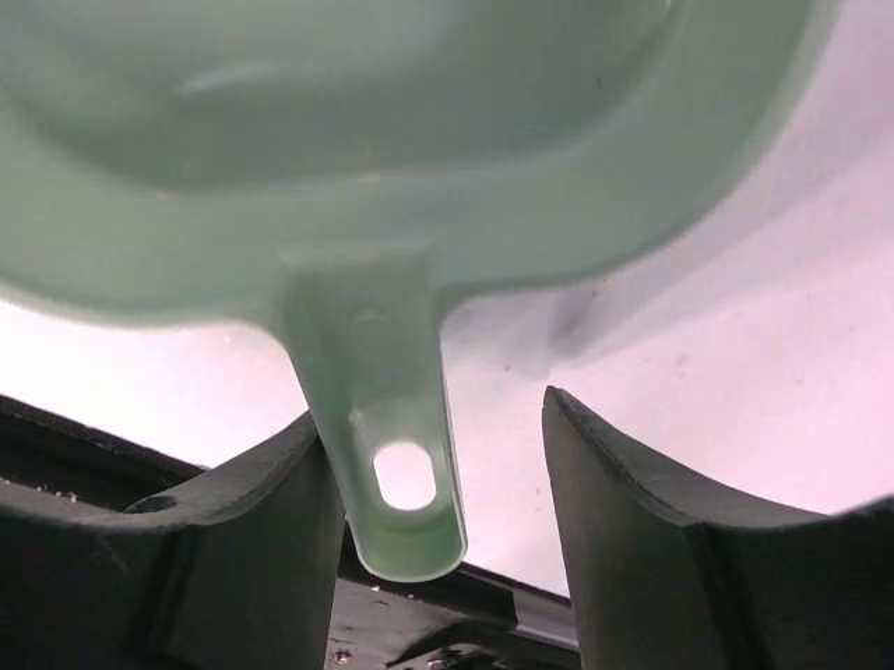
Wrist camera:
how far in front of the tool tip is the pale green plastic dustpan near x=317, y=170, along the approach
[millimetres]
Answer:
14 millimetres
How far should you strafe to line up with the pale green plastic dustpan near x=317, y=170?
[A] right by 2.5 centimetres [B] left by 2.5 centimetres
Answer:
B
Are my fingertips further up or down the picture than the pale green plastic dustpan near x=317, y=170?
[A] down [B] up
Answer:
A
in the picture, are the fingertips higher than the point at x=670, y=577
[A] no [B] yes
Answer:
B
